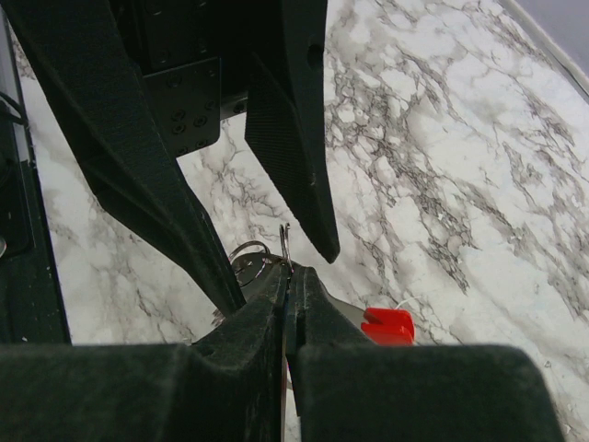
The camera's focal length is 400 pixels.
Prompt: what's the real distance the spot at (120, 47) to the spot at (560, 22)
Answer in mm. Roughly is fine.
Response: 715 mm

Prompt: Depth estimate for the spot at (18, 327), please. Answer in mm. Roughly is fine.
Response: 374 mm

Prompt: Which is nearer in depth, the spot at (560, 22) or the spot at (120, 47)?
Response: the spot at (120, 47)

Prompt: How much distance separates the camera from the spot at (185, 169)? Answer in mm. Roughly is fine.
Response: 457 mm

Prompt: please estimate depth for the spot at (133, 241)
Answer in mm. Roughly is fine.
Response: 416 mm

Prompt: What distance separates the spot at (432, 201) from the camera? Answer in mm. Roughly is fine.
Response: 458 mm

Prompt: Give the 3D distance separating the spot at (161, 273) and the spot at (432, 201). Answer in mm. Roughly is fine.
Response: 307 mm

